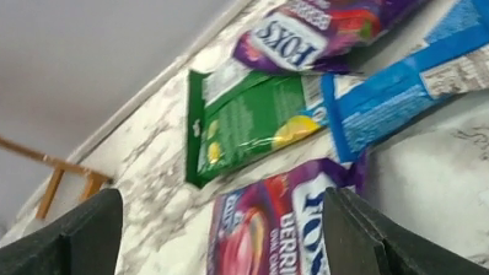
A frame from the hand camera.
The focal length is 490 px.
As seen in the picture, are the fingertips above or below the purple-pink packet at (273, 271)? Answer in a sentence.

In the picture, the fingertips are above the purple-pink packet at (273, 271).

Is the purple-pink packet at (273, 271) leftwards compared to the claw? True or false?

False.

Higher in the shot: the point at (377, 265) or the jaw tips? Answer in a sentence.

In the shot, the jaw tips appear higher than the point at (377, 265).

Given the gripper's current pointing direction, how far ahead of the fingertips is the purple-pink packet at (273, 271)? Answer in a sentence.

Only counting the approach direction, the purple-pink packet at (273, 271) is forward of the fingertip plane by 4.4 cm.

